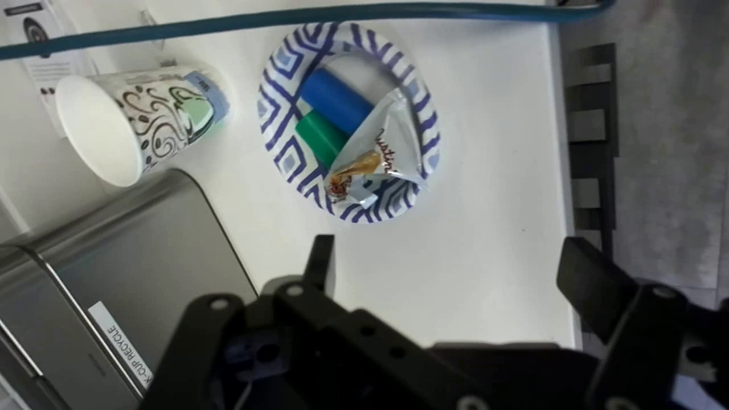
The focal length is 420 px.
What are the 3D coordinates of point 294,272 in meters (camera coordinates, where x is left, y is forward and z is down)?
(0.081, 0.469, 0.074)

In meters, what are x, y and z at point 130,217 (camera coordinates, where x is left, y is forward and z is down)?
(0.230, 0.408, 0.011)

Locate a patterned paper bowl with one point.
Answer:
(285, 63)

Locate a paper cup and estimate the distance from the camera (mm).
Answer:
(164,114), 322 mm

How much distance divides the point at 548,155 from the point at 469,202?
68mm

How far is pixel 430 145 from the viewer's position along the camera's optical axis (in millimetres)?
274

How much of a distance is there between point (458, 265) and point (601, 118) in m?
0.35

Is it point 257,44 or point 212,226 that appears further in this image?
point 212,226

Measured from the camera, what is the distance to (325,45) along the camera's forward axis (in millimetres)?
288

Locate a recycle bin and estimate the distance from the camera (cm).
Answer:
(142,274), 41.0 cm

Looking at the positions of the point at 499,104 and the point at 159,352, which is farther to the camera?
the point at 159,352

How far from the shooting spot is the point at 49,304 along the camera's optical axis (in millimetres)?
345

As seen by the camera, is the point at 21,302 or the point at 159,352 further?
the point at 159,352

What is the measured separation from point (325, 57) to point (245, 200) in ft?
0.67

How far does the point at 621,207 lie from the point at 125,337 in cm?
114.3

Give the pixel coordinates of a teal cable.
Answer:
[285, 16]

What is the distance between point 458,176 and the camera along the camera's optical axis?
31.4 cm

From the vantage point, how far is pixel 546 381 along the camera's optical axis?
8.5 cm

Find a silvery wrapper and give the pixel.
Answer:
(393, 133)

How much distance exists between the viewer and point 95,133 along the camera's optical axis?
12.53 inches

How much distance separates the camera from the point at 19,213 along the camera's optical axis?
515 mm

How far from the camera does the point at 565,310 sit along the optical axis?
12.73 inches
